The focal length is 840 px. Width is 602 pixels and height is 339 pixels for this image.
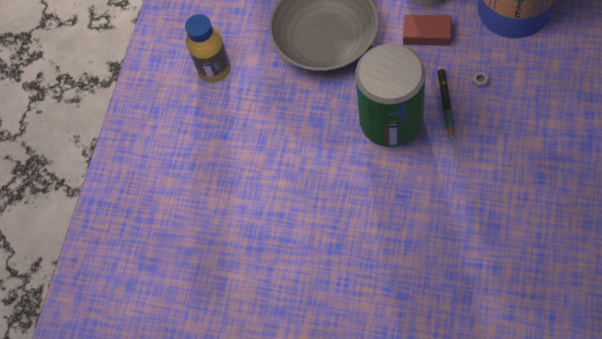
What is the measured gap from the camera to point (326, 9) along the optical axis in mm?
1053

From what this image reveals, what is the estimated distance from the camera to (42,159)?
174.6cm

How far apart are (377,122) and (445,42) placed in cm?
16.5

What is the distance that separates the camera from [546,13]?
985 millimetres

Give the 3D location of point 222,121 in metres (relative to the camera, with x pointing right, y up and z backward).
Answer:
(-0.095, 0.057, -1.008)

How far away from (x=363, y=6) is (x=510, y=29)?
0.588 feet

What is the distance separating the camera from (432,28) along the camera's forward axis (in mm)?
1010

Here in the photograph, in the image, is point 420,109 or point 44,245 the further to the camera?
point 44,245

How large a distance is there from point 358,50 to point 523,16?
0.641 feet

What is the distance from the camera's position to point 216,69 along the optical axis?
1007mm

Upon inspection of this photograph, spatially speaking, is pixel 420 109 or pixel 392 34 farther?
pixel 392 34

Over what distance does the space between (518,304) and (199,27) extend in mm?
465

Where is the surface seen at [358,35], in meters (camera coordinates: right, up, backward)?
(0.071, 0.164, -1.030)

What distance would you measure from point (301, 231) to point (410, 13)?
1.031 feet

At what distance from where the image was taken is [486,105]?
0.979m

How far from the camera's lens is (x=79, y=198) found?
985 mm

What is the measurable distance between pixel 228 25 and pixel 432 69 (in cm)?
26.5

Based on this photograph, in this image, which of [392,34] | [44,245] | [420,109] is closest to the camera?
[420,109]

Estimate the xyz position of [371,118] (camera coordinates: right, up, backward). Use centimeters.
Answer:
(7.7, 5.5, -91.9)

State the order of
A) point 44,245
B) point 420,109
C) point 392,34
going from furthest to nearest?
point 44,245, point 392,34, point 420,109

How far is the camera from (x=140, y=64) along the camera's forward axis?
1055mm

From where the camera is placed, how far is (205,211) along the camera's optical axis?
37.81 inches
